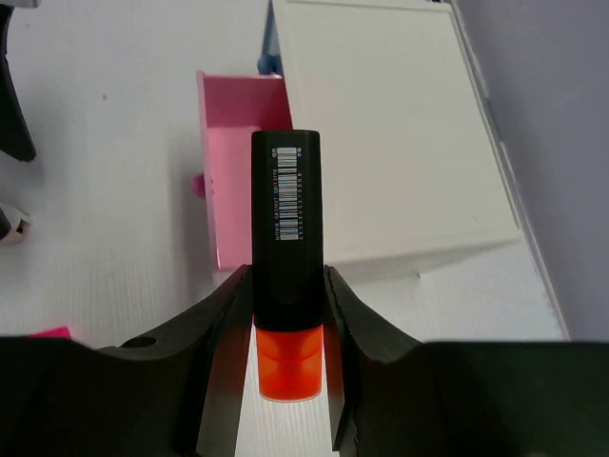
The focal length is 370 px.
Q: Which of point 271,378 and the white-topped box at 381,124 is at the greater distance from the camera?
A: The white-topped box at 381,124 is more distant.
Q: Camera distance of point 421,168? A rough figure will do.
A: 28 centimeters, roughly.
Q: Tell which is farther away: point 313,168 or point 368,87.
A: I think point 368,87.
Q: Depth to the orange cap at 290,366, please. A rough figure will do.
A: 14 centimeters, roughly.
